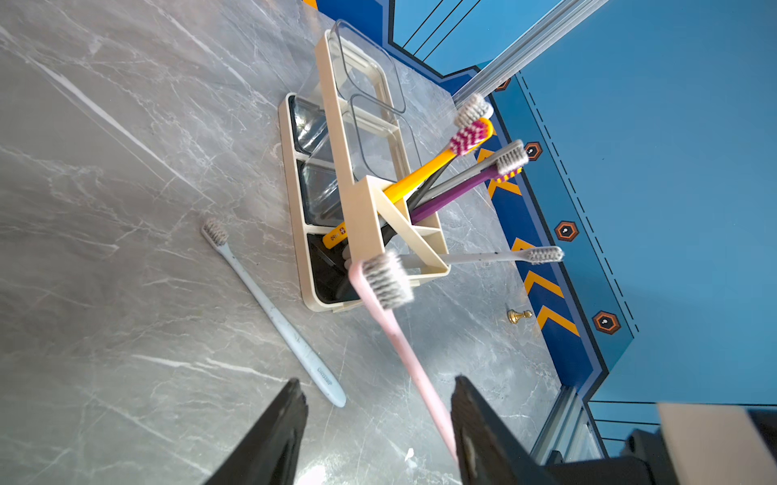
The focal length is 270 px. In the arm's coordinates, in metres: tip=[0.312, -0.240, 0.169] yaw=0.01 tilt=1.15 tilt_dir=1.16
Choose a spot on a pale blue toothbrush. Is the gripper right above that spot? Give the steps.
Pale blue toothbrush: at (273, 310)
Spot straight below the gripper: (235, 397)
Gap right in the image ≈ 0.013 m
Gap up in the image ≈ 0.060 m
Image right, in the arm's axes = (cos(yaw), sin(yaw)) = (cos(0.01), sin(0.01)) = (1.000, 0.010)
Image up, in the arm's axes = (-sin(yaw), cos(yaw)) = (-0.010, 1.000)
Move = gap right × image right + gap up × image up = 0.013 × (1.000, 0.010) + 0.060 × (-0.010, 1.000) = (0.012, 0.060) m
New position = tip + move = (0.312, -0.240) + (0.012, 0.060) = (0.324, -0.180) m
Distance to move = √(0.012² + 0.060²) = 0.061 m
Lined up (within 0.02 m)? 0.061 ≥ 0.02, so no
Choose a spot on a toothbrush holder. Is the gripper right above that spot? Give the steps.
Toothbrush holder: at (357, 209)
Spot straight below the gripper: (235, 397)
Gap right in the image ≈ 0.027 m
Gap up in the image ≈ 0.114 m
Image right, in the arm's axes = (cos(yaw), sin(yaw)) = (cos(0.01), sin(0.01)) = (1.000, 0.010)
Image up, in the arm's axes = (-sin(yaw), cos(yaw)) = (-0.010, 1.000)
Move = gap right × image right + gap up × image up = 0.027 × (1.000, 0.010) + 0.114 × (-0.010, 1.000) = (0.026, 0.114) m
New position = tip + move = (0.312, -0.240) + (0.026, 0.114) = (0.338, -0.126) m
Distance to move = √(0.026² + 0.114²) = 0.117 m
Lined up (within 0.02 m)? 0.117 ≥ 0.02, so no
